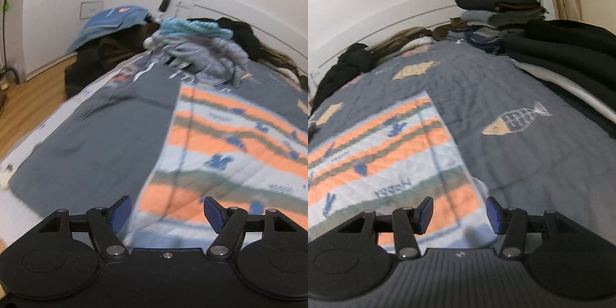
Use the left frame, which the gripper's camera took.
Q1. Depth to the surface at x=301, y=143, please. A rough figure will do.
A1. The distance from the camera to the surface at x=301, y=143 comes out to 41 centimeters.

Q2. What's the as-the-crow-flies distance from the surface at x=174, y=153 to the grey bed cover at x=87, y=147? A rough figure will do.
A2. In the real scene, the surface at x=174, y=153 and the grey bed cover at x=87, y=147 are separated by 14 centimeters, point to point.

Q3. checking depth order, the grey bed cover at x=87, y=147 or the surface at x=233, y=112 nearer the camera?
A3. The grey bed cover at x=87, y=147 and the surface at x=233, y=112 differ in depth, and the closer of them is the grey bed cover at x=87, y=147.

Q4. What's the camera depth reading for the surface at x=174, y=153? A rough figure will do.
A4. The estimated depth of the surface at x=174, y=153 from the camera is 29 centimeters.

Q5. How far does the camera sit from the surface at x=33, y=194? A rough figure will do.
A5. From where the picture was taken, the surface at x=33, y=194 is about 20 centimeters away.

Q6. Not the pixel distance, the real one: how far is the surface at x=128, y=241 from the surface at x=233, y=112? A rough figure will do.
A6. Going straight from the surface at x=128, y=241 to the surface at x=233, y=112 covers 40 centimeters.

